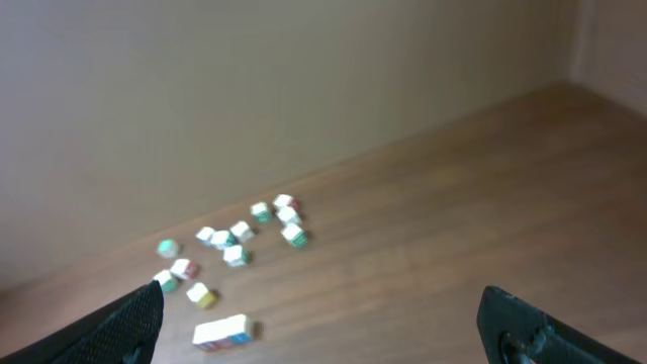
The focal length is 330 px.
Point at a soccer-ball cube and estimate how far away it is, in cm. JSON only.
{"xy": [185, 269], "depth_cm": 67.6}
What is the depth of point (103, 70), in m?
0.607
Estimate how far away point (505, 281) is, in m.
0.458
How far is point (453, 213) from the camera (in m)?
0.575
